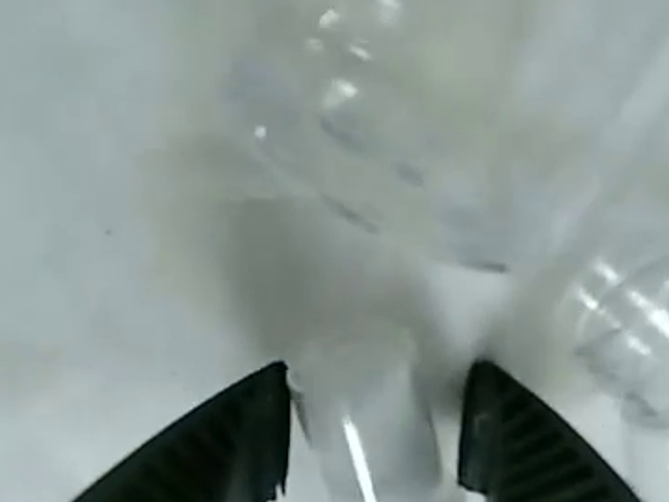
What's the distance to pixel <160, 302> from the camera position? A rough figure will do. 0.14 m
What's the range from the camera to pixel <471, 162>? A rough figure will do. 0.12 m
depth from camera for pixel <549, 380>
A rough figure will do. 0.13 m
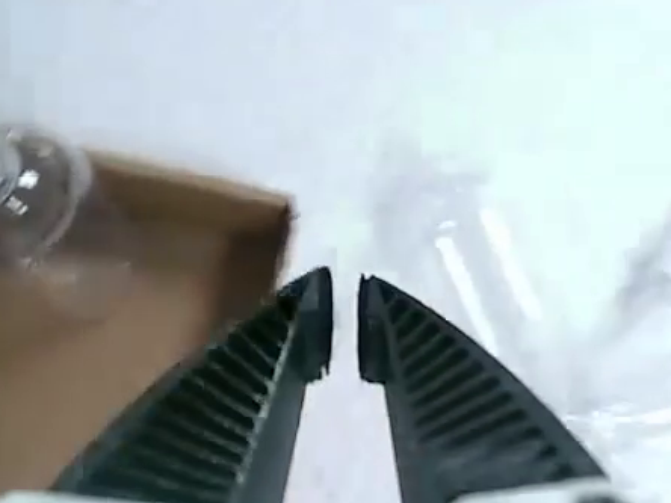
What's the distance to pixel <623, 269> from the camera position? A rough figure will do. 0.30 m
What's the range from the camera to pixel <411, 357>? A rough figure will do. 0.12 m
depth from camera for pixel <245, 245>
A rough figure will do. 0.30 m
